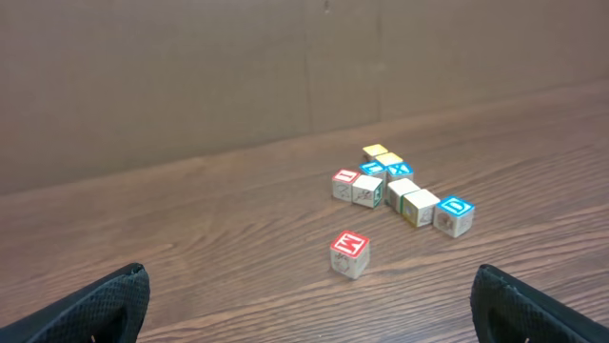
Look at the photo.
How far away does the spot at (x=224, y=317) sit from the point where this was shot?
~28.4 centimeters
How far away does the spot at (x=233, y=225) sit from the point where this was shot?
~40.5 centimeters
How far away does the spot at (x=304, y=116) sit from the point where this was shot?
~62.4 centimeters
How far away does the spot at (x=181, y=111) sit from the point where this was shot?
~56.8 centimeters
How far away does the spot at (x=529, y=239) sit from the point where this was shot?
~32.6 centimeters
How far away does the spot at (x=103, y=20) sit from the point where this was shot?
~48.0 centimeters
